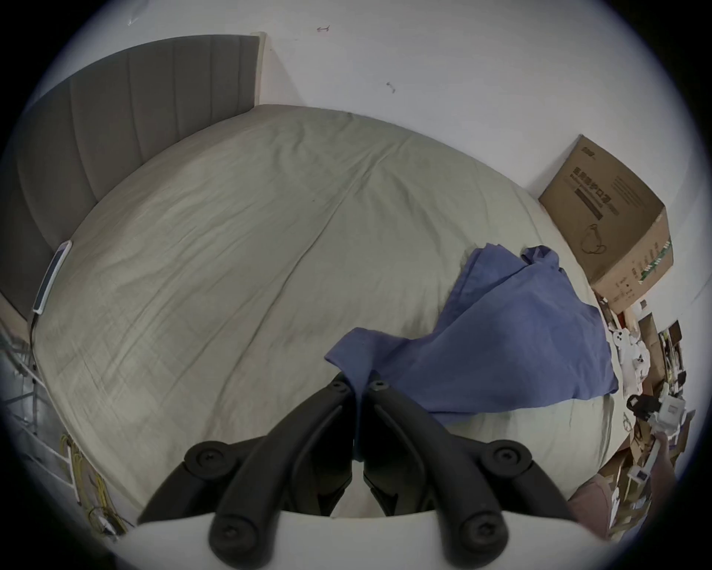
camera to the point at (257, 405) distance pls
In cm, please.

13.5 centimeters

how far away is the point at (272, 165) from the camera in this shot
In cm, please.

32.2 centimeters

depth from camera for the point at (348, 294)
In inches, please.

8.2 inches

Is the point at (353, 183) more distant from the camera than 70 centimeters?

No

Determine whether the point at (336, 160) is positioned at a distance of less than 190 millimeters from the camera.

No

